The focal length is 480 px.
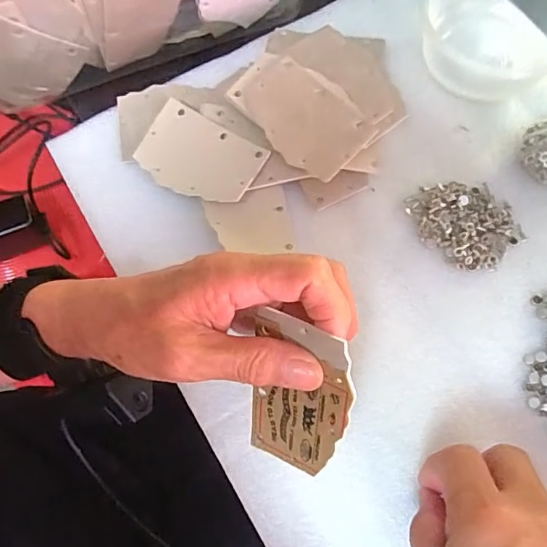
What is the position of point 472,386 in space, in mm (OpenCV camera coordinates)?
(121, 70, 286)

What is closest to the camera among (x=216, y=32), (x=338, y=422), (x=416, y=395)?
(x=338, y=422)

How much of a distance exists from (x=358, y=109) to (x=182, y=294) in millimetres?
197

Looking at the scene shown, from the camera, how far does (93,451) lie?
0.376 meters

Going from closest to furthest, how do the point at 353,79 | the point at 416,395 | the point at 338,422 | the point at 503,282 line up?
the point at 338,422 < the point at 416,395 < the point at 503,282 < the point at 353,79

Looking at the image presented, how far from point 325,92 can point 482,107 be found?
0.121 meters

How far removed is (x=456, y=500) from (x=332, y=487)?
0.087m

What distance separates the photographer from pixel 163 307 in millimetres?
210

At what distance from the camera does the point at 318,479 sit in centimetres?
26.9

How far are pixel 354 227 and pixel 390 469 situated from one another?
0.518ft

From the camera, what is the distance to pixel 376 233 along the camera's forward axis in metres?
0.329

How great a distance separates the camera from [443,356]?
0.962ft

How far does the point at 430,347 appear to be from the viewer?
0.296m

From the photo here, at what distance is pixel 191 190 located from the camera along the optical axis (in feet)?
1.098

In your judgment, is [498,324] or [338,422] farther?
[498,324]

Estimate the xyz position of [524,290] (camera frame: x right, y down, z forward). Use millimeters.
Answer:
(164, 12, 313)

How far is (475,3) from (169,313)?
1.127 feet

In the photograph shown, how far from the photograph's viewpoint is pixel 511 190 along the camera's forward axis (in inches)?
13.48

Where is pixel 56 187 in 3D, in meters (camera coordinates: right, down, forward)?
(-0.304, -0.117, 0.686)

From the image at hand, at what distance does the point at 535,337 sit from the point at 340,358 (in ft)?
0.536

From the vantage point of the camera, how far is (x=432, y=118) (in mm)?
362

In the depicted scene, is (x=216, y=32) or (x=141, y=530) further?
(x=216, y=32)

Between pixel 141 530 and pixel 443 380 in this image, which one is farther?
pixel 141 530
